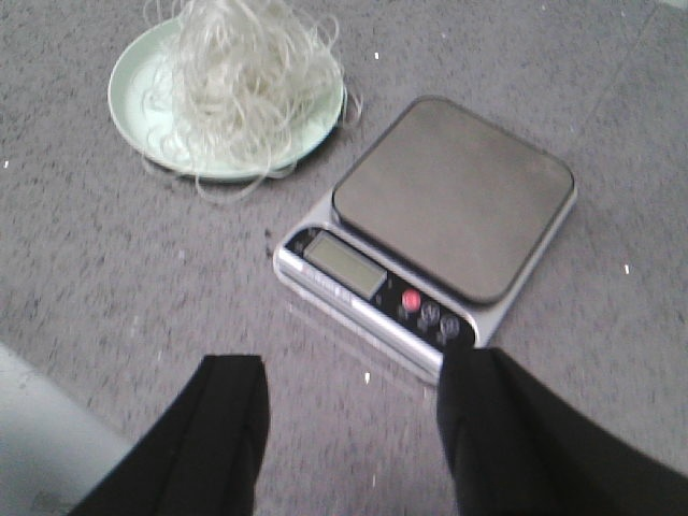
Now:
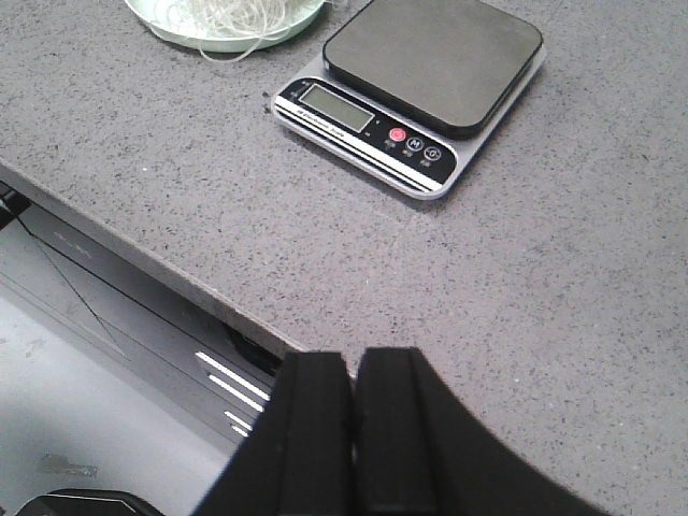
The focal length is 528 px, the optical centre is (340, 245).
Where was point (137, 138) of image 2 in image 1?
[125, 290]
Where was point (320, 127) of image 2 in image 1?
[326, 290]
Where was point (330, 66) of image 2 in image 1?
[339, 217]
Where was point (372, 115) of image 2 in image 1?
[384, 274]
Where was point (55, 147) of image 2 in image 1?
[34, 304]
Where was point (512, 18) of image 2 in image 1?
[539, 153]
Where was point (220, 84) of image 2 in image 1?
[219, 219]
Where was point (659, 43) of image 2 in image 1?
out of view
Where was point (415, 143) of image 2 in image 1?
[431, 314]
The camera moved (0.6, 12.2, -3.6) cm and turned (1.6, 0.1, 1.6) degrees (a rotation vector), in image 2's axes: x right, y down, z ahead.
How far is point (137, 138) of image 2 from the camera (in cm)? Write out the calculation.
In image 1: (125, 290)
Lens distortion: small
Without the rotation = (125, 290) rotated by (-1.6, -0.1, -1.6) degrees = (125, 311)
Disparity in y = 311 − 138 = 173 px
Pixels from centre = 311 − 245 = 66 px
Depth = (focal length × move down − pixels from centre × move ahead) / disparity = (528 × 12.2 − 66 × (-3.6)) / 173 = (6441.6 − (-237.6)) / 173 = 6679.2 / 173 = 38.6 cm
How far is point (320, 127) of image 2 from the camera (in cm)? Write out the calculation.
In image 1: (326, 290)
Lens distortion: small
Without the rotation = (326, 290) rotated by (-1.6, -0.1, -1.6) degrees = (327, 305)
Disparity in y = 305 − 127 = 178 px
Pixels from centre = 305 − 245 = 60 px
Depth = (focal length × move down − pixels from centre × move ahead) / disparity = (528 × 12.2 − 60 × (-3.6)) / 178 = (6441.6 − (-216)) / 178 = 6657.6 / 178 = 37.4 cm
